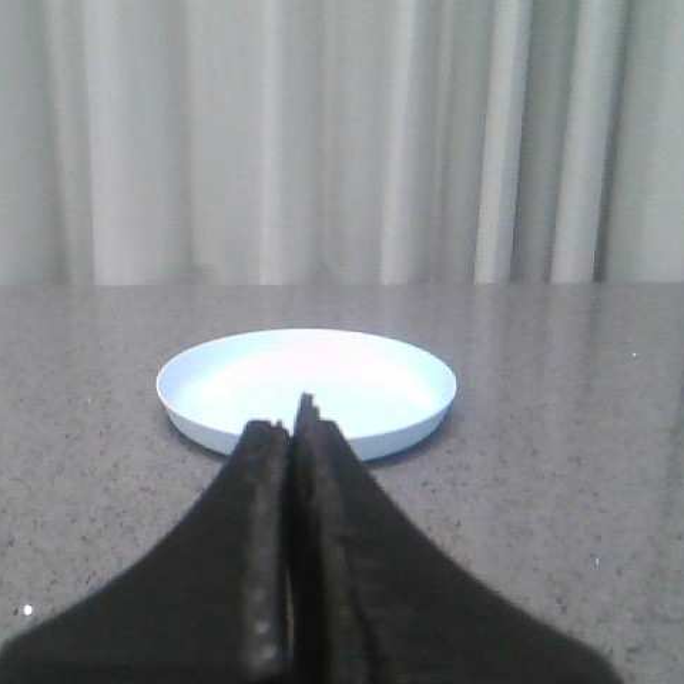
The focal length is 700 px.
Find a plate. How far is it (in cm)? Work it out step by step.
Pixel: (384, 388)
Endpoints: (157, 386), (451, 398)
Size in the image = sqrt((451 - 157)^2 + (398 - 386)^2) = 294 px
Real size: about 17.8 cm
Distance = focal length * real size / size in the image = 700 * 17.8 / 294 = 42.4 cm
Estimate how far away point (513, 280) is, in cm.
78.8
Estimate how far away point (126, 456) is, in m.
0.38
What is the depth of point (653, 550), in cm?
29.7
